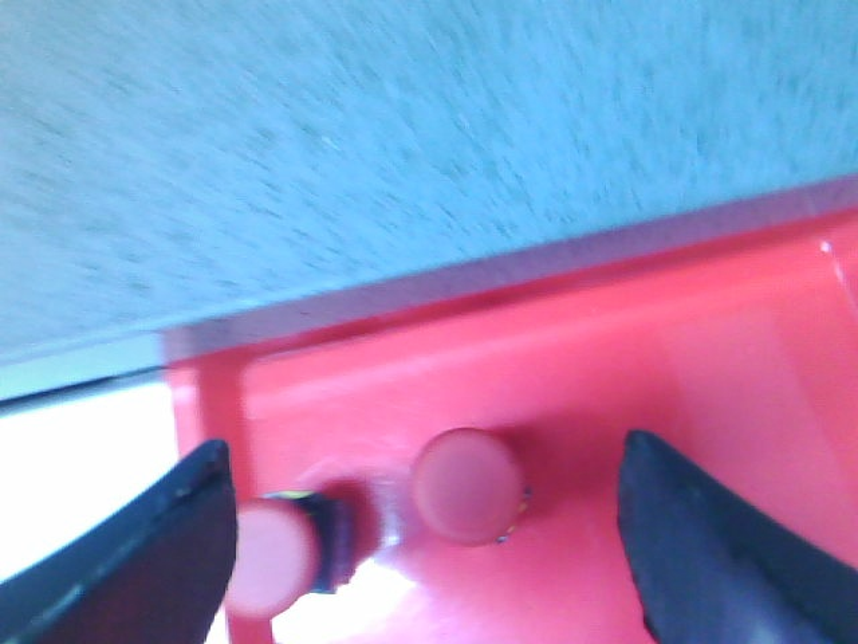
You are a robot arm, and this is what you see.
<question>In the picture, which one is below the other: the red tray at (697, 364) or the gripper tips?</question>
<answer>The gripper tips appear below the red tray at (697, 364) in the picture.</answer>
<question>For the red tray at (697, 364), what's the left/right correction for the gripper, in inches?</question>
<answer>About 4.7 in to the right.</answer>
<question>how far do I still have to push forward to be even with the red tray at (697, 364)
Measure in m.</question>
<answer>Something like 0.174 m.</answer>
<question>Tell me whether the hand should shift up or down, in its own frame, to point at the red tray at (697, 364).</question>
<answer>It's down in the gripper's frame.</answer>
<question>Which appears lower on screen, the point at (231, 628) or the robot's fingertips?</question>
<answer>In the 2D image, the point at (231, 628) appears lower than the robot's fingertips.</answer>
